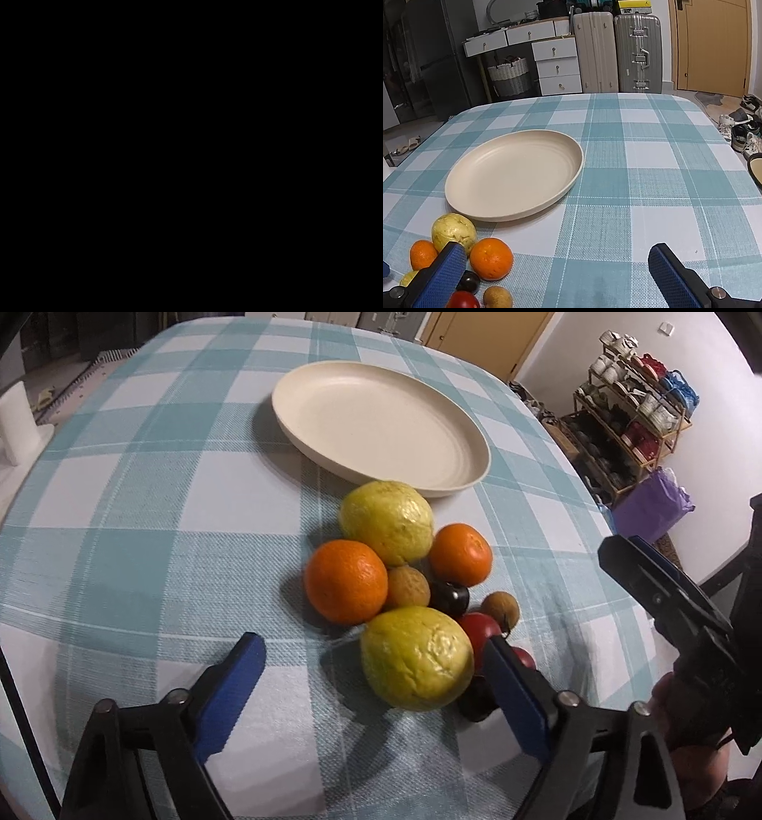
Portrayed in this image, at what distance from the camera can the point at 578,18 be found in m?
1.459

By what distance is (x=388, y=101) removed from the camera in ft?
7.187

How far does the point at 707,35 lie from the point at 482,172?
2415 millimetres

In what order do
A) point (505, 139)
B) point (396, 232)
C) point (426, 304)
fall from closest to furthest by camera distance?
1. point (426, 304)
2. point (396, 232)
3. point (505, 139)

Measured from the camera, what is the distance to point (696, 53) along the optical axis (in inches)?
72.98

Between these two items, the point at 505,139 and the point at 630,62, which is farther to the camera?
the point at 630,62

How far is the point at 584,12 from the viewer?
1.490 meters

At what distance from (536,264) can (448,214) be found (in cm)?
10.1

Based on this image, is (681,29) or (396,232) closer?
(396,232)

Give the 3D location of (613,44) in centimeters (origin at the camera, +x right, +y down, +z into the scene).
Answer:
(32.3, -85.0, 154.1)

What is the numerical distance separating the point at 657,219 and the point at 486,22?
8.207 ft

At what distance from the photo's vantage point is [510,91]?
1898mm

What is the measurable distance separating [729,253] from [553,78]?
182.6 cm

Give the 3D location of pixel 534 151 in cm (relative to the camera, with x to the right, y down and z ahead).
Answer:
(-6.0, -0.4, 35.2)

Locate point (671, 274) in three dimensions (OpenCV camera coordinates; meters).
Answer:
(0.044, 0.050, 0.078)

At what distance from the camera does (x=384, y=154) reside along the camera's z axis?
4.370 feet

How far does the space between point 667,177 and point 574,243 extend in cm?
15.5

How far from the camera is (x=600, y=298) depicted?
0.152 meters

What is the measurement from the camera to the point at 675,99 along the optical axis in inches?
21.02

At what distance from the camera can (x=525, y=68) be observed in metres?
1.876

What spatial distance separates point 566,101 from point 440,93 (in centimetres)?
202.4

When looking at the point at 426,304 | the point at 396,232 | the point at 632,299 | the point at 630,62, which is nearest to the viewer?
the point at 426,304

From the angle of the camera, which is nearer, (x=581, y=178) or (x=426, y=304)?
(x=426, y=304)
